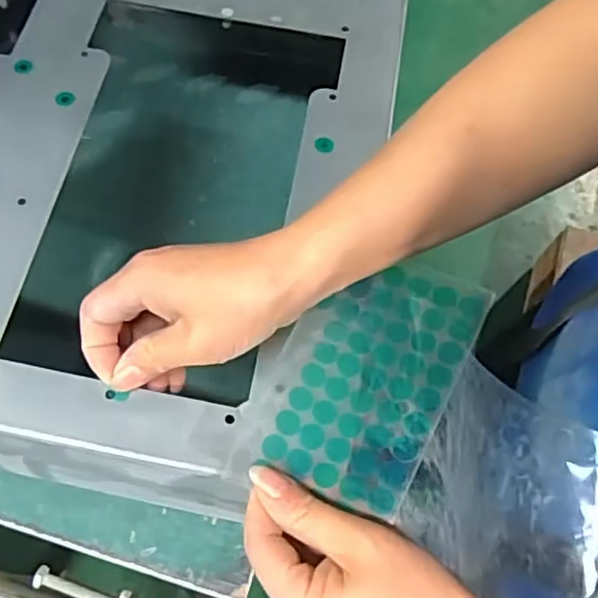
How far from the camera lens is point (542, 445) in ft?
1.241

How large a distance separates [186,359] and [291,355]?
5.6 cm

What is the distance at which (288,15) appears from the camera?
1.469 feet

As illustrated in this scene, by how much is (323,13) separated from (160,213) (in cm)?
19.2

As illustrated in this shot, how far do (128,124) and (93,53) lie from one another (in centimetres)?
14.9

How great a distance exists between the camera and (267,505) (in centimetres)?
26.6

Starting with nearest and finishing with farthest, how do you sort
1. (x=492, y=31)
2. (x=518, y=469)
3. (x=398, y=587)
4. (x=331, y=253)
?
(x=398, y=587) < (x=331, y=253) < (x=518, y=469) < (x=492, y=31)

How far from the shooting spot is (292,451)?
11.34 inches

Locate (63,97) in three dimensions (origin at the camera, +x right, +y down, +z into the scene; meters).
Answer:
(-0.148, -0.125, 0.394)

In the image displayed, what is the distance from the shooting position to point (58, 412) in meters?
0.298

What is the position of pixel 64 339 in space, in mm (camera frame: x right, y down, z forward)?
(-180, 31, 470)

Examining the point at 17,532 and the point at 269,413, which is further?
the point at 17,532

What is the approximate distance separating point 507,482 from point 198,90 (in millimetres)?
424

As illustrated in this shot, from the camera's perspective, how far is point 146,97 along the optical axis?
57.9cm

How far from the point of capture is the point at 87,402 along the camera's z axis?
302 millimetres

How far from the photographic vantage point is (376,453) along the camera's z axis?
0.289m

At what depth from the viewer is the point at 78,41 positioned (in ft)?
1.379

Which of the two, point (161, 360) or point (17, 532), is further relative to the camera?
point (17, 532)

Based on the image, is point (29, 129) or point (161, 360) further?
point (29, 129)

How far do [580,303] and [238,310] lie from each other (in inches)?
10.65

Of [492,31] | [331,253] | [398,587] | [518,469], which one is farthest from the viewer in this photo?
[492,31]

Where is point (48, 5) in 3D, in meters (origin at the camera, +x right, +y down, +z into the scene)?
(-0.171, -0.198, 0.432)

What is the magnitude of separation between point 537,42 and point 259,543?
0.240m
